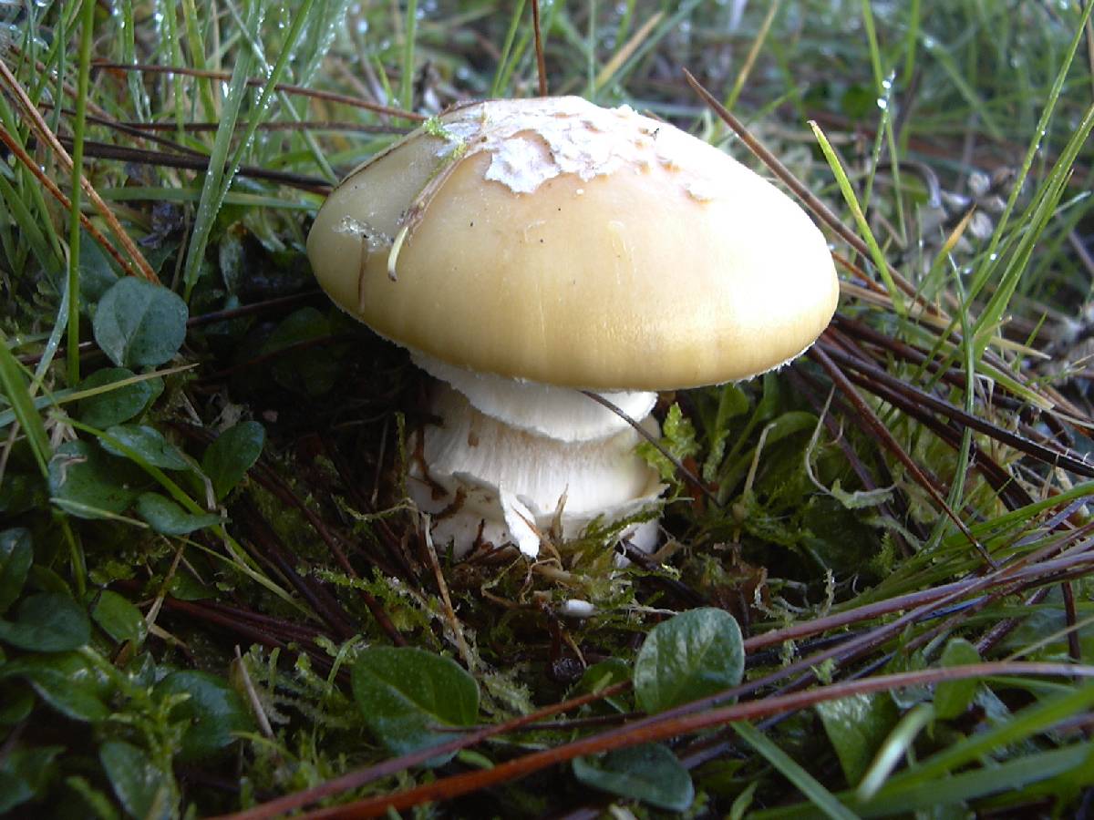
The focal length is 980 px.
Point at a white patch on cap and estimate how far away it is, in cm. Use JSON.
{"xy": [549, 138], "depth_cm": 13.8}
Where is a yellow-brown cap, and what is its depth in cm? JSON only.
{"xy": [574, 251], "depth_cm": 12.7}
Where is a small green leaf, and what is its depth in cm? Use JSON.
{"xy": [412, 698], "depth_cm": 11.9}
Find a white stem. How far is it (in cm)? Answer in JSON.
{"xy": [541, 404], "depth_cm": 15.4}
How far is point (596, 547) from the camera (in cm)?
15.8
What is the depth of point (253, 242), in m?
0.177
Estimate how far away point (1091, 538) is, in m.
0.140
